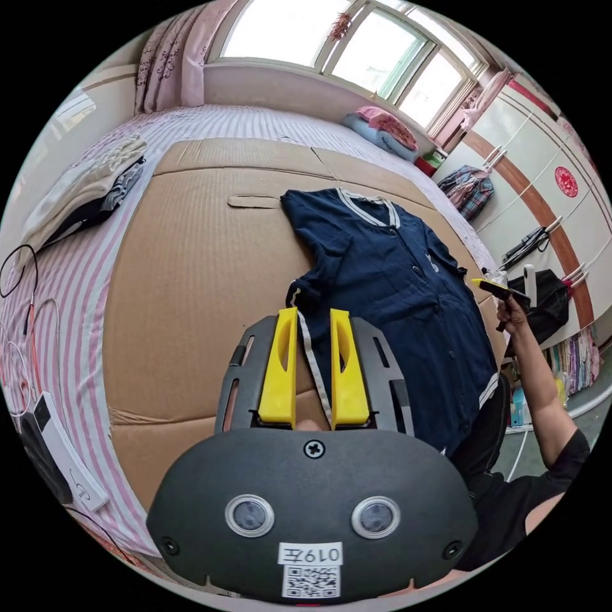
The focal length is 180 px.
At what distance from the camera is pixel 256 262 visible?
0.876 ft

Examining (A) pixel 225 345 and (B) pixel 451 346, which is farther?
(B) pixel 451 346

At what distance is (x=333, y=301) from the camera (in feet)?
0.905

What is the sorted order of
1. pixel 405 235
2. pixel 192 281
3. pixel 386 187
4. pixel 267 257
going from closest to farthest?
pixel 192 281
pixel 267 257
pixel 405 235
pixel 386 187

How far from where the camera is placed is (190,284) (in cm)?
21.6

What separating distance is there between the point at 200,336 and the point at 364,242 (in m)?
0.354

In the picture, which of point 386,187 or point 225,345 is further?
point 386,187

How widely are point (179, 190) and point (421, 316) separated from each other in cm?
57.7

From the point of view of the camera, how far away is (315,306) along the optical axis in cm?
25.7

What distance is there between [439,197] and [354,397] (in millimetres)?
1699

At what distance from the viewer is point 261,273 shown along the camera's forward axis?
0.262 m

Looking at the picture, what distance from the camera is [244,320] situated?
22.5cm

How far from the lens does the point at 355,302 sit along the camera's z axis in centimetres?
28.6

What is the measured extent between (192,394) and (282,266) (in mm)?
221

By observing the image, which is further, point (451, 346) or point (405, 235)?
point (405, 235)

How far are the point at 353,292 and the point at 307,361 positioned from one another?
0.457 ft

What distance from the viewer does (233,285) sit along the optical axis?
23.8cm

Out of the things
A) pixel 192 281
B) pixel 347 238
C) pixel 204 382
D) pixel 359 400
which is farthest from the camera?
pixel 347 238

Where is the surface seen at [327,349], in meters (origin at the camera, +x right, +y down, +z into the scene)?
(0.023, 0.050, 0.228)

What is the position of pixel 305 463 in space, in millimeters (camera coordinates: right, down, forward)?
(-1, 46, 42)

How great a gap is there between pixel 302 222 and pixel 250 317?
20.7 centimetres

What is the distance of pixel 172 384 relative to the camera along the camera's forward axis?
0.528 ft

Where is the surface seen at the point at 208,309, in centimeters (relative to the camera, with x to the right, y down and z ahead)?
(-13.2, -0.1, 21.3)
